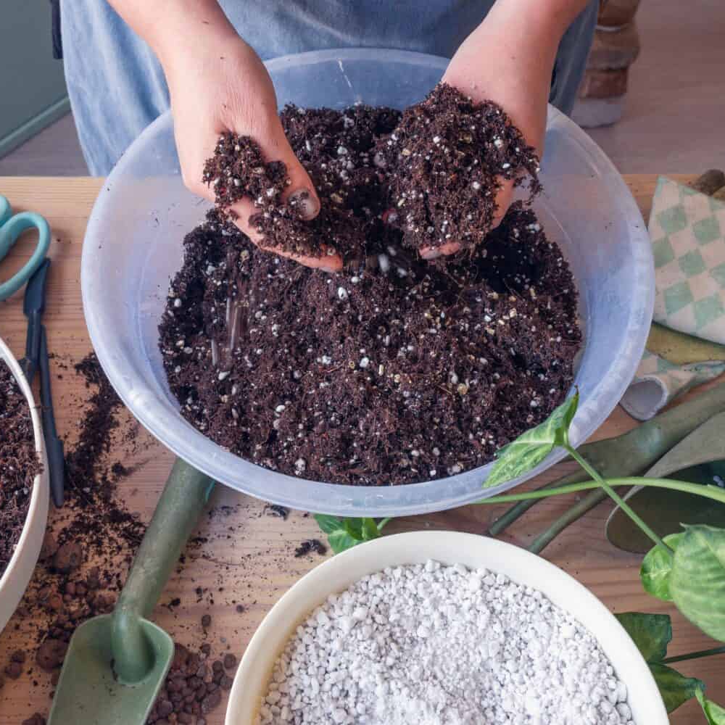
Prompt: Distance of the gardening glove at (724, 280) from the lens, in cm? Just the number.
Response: 72.0

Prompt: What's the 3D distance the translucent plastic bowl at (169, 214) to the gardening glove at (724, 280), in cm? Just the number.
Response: 41.2

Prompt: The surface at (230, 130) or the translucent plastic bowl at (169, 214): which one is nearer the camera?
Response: surface at (230, 130)

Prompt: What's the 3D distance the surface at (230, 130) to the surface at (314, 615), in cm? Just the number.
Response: 29.0

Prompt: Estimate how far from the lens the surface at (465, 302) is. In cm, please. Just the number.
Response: 63.9

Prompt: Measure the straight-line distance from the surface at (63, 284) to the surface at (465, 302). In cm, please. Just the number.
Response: 31.3

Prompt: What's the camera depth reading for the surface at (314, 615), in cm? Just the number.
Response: 57.1

